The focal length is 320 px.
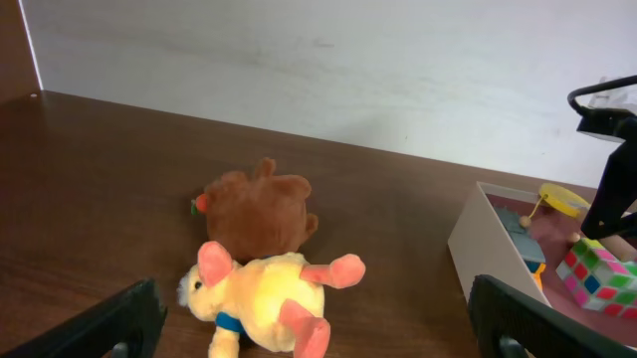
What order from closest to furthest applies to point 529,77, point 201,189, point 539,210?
point 539,210 < point 201,189 < point 529,77

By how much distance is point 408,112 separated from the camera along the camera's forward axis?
0.593 meters

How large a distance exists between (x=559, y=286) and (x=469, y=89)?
1.129ft

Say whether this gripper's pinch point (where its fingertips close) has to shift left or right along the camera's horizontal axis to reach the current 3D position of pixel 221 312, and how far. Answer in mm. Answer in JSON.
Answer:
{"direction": "left", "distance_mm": 71}

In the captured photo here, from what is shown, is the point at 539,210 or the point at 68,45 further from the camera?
the point at 68,45

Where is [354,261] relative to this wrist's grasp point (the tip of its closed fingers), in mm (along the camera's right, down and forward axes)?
(25, 20, 120)

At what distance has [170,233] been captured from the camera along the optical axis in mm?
346

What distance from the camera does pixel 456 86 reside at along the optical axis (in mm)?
564

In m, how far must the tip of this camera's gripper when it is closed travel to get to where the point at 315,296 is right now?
0.144

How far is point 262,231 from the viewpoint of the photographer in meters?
0.290

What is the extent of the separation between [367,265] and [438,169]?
314 mm

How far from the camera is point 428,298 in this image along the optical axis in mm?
326

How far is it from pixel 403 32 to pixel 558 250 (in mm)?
387

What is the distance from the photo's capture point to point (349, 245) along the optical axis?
0.377 meters

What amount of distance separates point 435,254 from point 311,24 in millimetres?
404

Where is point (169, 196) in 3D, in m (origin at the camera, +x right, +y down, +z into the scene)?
(-0.185, 0.021, 0.400)

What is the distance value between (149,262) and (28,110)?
441 millimetres

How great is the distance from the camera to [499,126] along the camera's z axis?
595 mm

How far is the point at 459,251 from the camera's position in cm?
37.0

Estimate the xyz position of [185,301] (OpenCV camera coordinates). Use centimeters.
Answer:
(-10.7, 9.8, 25.7)

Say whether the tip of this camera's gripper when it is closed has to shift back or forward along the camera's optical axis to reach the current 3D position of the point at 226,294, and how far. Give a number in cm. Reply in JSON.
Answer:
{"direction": "forward", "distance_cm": 14.5}

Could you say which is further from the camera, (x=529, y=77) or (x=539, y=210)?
(x=529, y=77)

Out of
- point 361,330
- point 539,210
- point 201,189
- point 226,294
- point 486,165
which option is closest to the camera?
point 226,294

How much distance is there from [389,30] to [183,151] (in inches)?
15.12

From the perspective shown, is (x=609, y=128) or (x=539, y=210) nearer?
(x=609, y=128)

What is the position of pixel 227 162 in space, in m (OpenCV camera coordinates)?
(-0.140, -0.026, 0.493)

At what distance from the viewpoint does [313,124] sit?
2.022 ft
